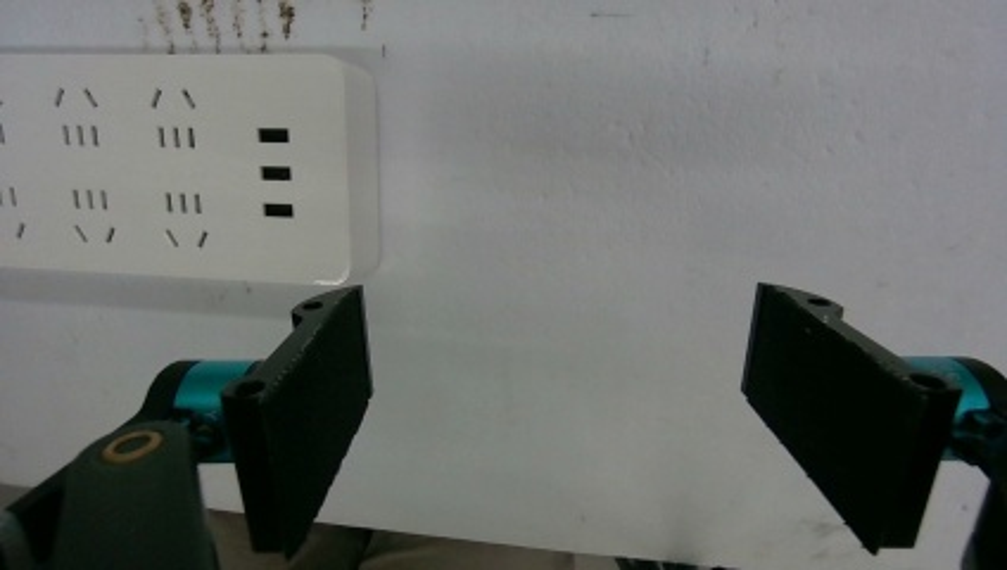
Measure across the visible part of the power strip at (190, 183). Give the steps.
True span ≈ 8.5 cm
Edges: (190, 55), (190, 276)
Span in pixels = 276 - 55 = 221 px
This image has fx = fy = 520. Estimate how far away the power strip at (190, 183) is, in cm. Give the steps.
Distance = focal length × true span / span in pixels = 520 × 8.5 / 221 = 20.0 cm
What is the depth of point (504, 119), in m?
0.207
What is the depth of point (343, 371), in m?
0.095
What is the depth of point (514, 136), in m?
0.208
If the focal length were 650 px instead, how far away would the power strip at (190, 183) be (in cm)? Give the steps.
Distance = focal length × true span / span in pixels = 650 × 8.5 / 221 = 25.0 cm
